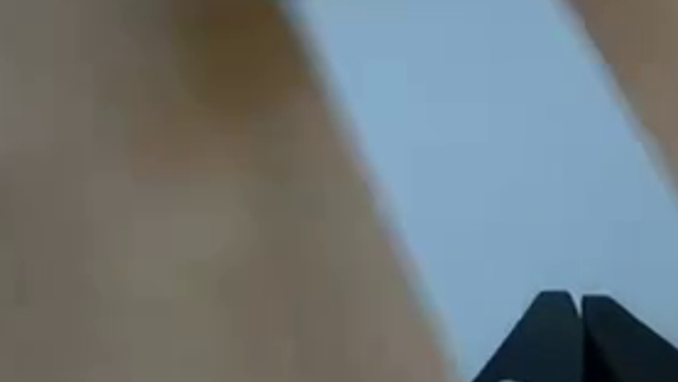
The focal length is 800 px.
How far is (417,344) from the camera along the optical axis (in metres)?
0.203

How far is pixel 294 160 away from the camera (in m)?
0.231

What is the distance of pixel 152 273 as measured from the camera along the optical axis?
237 millimetres

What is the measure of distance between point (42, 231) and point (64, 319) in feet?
0.095

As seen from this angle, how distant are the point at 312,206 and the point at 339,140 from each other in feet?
0.066

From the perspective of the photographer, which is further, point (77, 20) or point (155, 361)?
point (77, 20)

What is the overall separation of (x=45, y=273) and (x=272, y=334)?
0.075 metres

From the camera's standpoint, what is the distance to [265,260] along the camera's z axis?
22.5 centimetres

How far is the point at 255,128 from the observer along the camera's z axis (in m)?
0.239

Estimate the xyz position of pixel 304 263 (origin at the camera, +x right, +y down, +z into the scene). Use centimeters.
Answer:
(-0.8, 1.9, 22.1)

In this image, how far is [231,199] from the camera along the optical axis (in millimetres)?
235

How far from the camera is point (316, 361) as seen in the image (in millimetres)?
211

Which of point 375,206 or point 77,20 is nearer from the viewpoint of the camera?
point 375,206

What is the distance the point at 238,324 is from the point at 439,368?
0.057 m

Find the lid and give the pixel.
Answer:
(510, 118)

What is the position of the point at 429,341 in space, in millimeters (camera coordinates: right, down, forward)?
(23, 38, 202)

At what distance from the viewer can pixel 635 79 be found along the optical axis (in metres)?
0.201
